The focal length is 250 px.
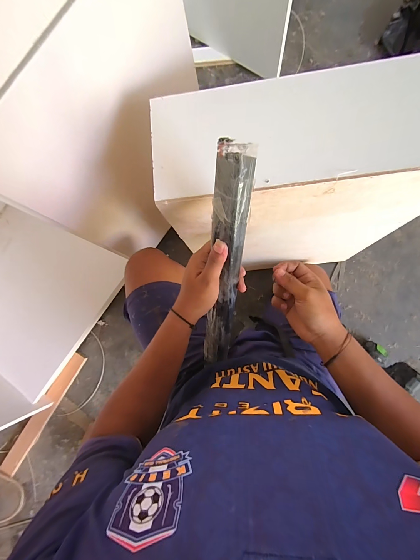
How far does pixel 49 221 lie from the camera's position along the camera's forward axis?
0.446 m

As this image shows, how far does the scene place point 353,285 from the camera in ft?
2.605

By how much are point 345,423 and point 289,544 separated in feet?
0.431

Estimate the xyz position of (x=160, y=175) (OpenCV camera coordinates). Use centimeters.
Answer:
(-6.8, -14.7, 35.7)

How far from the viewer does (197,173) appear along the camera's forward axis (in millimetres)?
362

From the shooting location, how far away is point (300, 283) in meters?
0.344

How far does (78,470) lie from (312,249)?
636mm

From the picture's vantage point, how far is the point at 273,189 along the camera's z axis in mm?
333

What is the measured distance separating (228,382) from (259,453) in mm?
151

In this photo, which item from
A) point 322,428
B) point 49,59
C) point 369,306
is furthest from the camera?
point 369,306

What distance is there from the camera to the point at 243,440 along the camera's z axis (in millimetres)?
217

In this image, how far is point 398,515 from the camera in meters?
0.153

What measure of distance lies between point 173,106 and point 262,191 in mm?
186

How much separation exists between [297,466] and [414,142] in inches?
17.15

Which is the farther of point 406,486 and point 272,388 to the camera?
point 272,388

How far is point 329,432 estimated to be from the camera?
0.221 metres

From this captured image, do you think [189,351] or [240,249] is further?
[189,351]

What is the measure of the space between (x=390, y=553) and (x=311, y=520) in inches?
1.72

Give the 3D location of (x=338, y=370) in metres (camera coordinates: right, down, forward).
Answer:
(0.186, 0.131, 0.344)

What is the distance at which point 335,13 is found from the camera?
93.4 cm

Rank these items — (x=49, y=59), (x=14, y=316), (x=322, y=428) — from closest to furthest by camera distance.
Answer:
(x=322, y=428) < (x=49, y=59) < (x=14, y=316)

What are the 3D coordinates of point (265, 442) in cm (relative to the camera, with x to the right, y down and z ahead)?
(5.0, 14.5, 21.3)

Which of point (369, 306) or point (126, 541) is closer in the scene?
point (126, 541)
